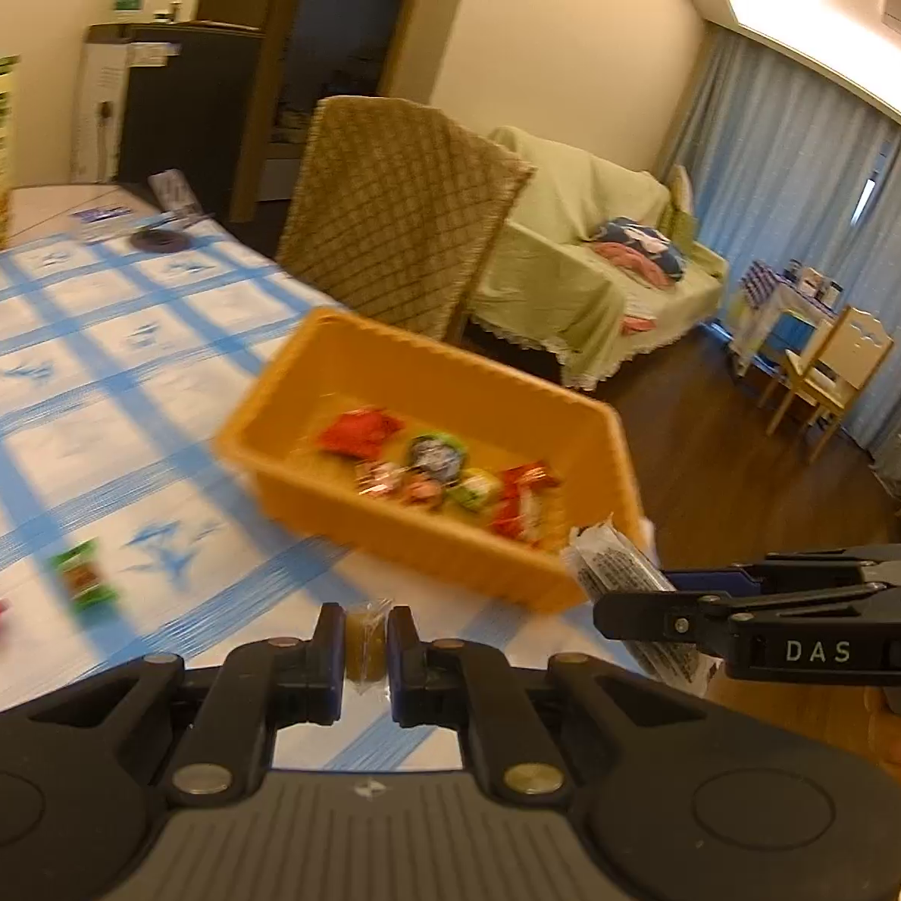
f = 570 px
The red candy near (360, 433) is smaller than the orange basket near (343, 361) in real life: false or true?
True.
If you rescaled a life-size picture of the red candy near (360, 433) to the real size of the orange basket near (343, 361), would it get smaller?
No.
